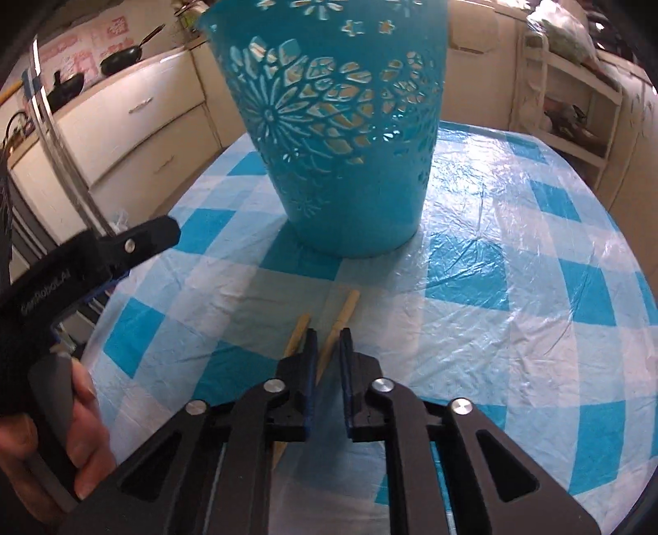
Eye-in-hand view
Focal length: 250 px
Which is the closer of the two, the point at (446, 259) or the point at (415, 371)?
point at (415, 371)
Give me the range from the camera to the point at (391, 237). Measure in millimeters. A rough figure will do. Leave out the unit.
152
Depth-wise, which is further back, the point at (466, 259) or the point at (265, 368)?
point at (466, 259)
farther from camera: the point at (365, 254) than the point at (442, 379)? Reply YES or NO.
YES
